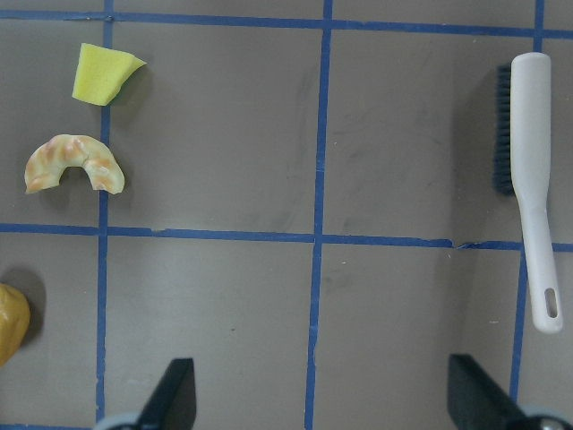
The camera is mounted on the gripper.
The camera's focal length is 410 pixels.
If I'm looking through this camera, how far away is the point at (472, 331)? Tell me briefly.
About 480mm.

The point at (237, 159) — depth? Tell me briefly.
Roughly 468mm from the viewpoint.

Can you measure the point at (96, 348) to the point at (472, 331)? Tell me briefly.
About 438mm.

What is the true 3D distance from the point at (32, 389) to the point at (400, 119)? Tell me briefly.
roughly 531mm

Is it more than 790mm from the camera to the point at (209, 297)?
no

Compute the depth of the point at (32, 389) in camera coordinates. Tell me briefly.
Estimated at 485mm.

